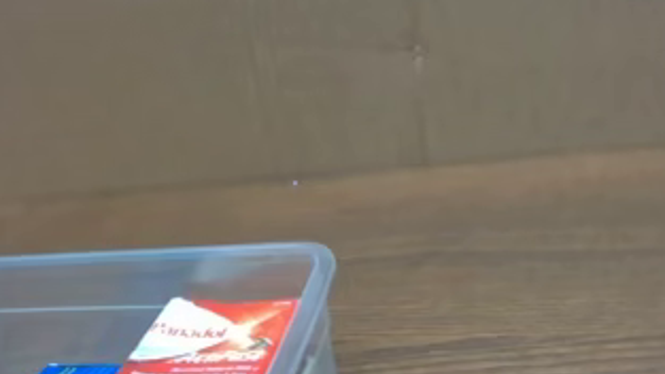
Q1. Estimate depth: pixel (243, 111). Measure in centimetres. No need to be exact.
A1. 66

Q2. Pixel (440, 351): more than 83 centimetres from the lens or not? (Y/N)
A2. N

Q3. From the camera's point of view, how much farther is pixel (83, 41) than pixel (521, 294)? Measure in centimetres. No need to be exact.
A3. 24

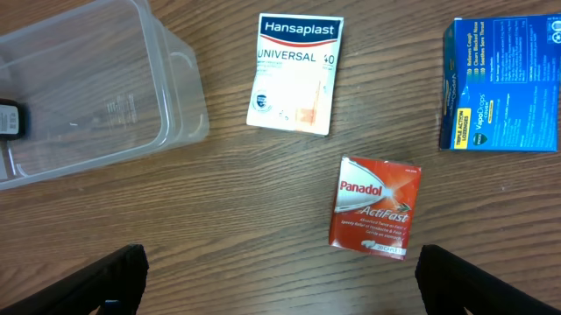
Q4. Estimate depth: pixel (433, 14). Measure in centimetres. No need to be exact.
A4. 27

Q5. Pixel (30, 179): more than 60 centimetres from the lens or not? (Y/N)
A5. N

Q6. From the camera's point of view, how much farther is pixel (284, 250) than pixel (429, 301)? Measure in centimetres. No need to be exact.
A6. 22

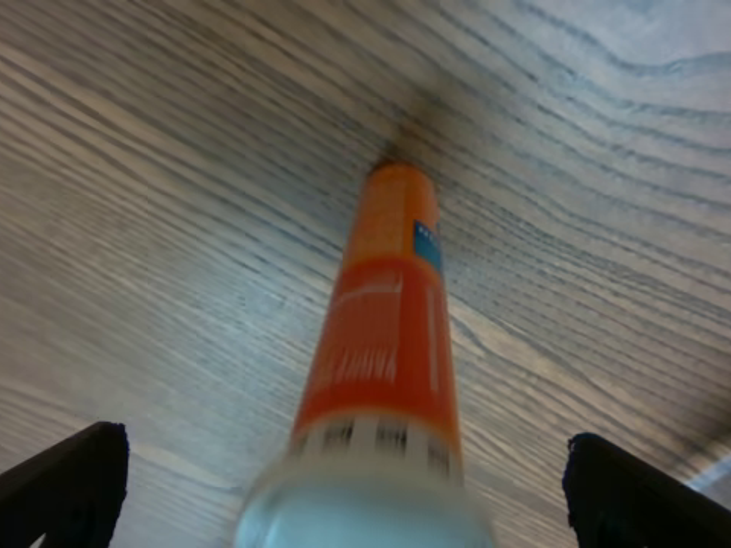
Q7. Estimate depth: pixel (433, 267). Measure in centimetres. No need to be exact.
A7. 12

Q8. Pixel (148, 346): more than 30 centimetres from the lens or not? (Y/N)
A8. N

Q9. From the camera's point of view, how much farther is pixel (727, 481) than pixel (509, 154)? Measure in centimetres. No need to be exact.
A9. 4

